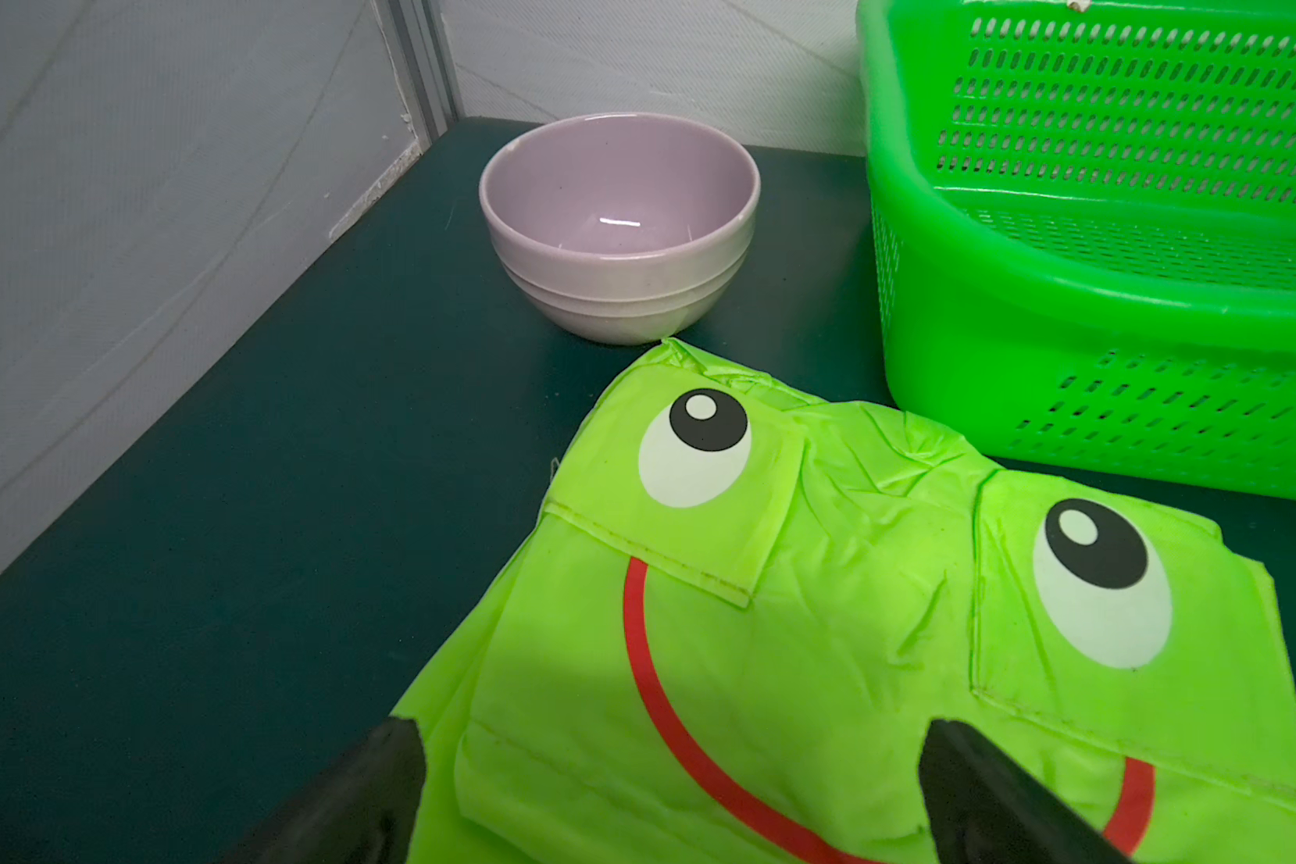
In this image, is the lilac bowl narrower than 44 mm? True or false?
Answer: False.
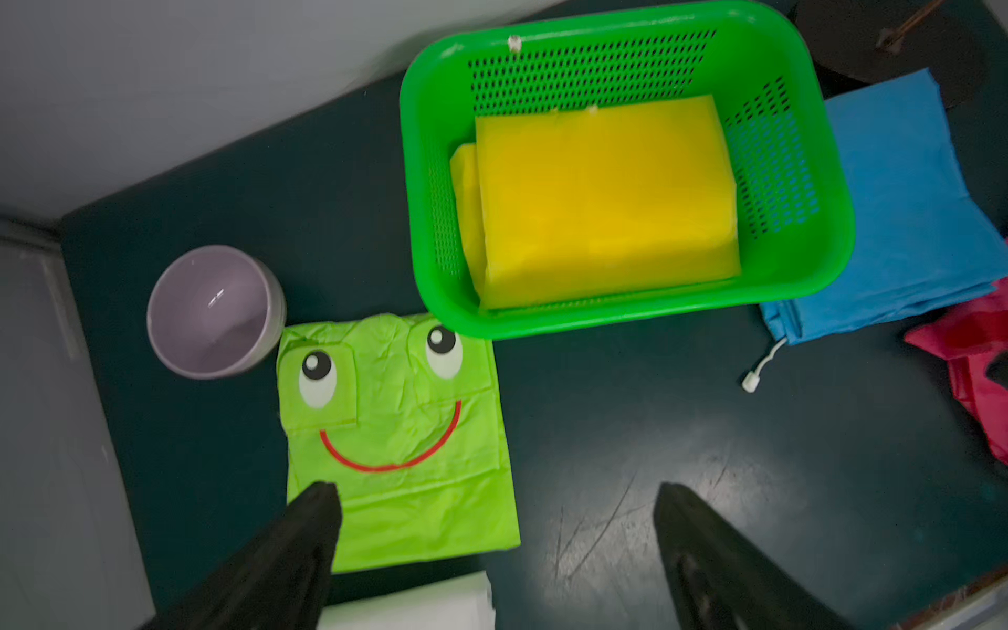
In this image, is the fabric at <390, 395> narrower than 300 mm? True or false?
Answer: True.
